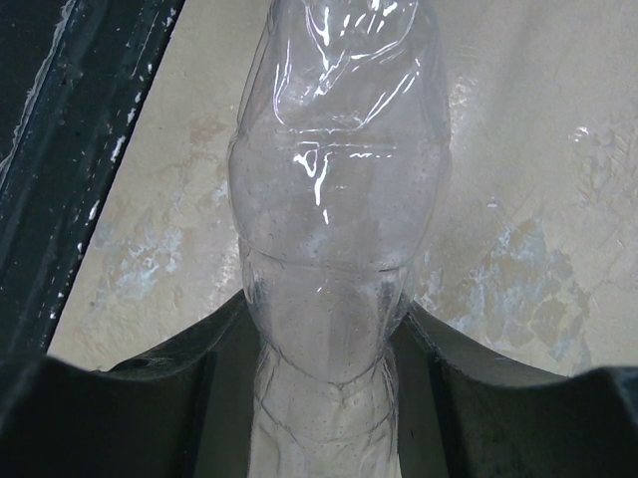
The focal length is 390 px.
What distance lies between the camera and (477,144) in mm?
252

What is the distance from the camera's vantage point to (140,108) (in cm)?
25.6

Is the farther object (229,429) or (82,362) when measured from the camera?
(82,362)

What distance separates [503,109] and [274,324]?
0.23 metres

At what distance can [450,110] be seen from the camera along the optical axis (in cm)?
25.3

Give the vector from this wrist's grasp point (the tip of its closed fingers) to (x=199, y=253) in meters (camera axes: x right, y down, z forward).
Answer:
(-0.081, -0.012, 0.104)

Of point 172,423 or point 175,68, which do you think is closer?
point 172,423

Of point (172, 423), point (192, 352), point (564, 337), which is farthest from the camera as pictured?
point (564, 337)

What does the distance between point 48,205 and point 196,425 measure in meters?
0.25

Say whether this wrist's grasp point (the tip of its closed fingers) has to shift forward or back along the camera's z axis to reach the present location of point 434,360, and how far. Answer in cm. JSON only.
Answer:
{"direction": "back", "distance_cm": 7.1}

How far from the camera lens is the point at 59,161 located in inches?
9.93

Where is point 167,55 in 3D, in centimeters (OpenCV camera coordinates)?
(-10.5, -12.6, 25.8)

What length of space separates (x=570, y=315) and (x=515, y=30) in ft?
0.62

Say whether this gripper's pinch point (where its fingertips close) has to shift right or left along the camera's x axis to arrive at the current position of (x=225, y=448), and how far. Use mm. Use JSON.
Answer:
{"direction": "left", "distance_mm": 22}

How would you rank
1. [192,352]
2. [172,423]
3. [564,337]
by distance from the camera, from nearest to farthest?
[172,423], [192,352], [564,337]

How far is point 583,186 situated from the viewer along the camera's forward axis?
250 mm

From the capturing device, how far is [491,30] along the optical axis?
254 millimetres

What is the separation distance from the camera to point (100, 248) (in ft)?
0.83

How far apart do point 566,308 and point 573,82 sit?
0.15 m

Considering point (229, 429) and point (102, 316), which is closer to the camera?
point (229, 429)

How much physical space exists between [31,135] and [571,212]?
35.3 centimetres

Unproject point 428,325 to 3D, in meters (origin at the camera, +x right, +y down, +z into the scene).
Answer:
(0.026, 0.020, 0.100)

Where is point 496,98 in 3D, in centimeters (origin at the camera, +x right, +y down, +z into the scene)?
(11.1, -9.6, 25.3)

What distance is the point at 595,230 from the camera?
24.9 centimetres

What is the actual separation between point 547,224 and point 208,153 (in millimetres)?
224

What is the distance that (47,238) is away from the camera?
25.1cm

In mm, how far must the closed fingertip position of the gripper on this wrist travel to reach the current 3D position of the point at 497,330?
153
